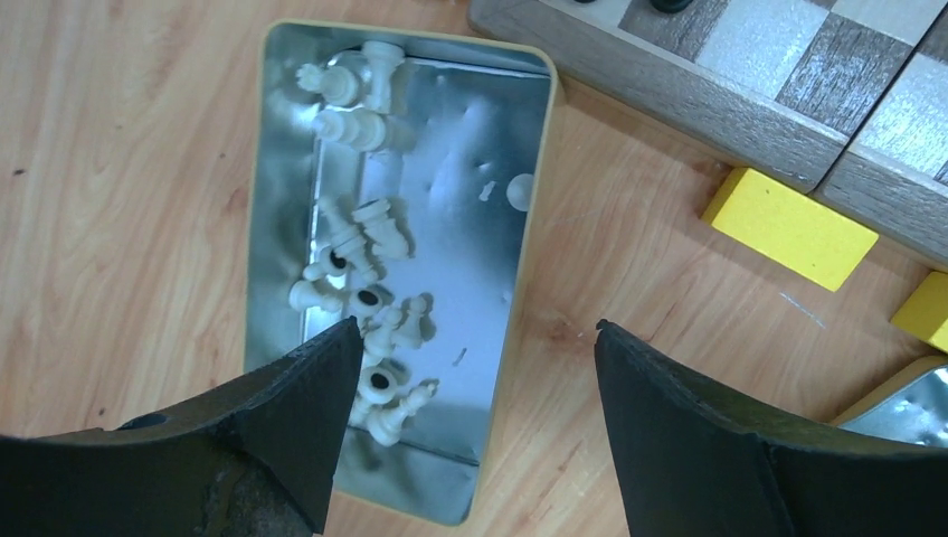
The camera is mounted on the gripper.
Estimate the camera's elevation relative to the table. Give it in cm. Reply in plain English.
The lens's height over the table is 21.8 centimetres.
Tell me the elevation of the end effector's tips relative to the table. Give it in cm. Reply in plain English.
The fingertips are 7.9 centimetres off the table.
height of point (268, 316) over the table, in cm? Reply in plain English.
Measured up from the table, point (268, 316) is at 3.4 centimetres.
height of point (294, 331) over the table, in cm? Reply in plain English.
Point (294, 331) is 1.7 centimetres above the table.
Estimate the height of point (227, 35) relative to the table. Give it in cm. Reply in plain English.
Measured up from the table, point (227, 35) is at 0.0 centimetres.
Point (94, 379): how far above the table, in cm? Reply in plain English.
Measured up from the table, point (94, 379) is at 0.0 centimetres.
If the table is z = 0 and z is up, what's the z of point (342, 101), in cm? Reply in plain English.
Point (342, 101) is 2.4 centimetres above the table.
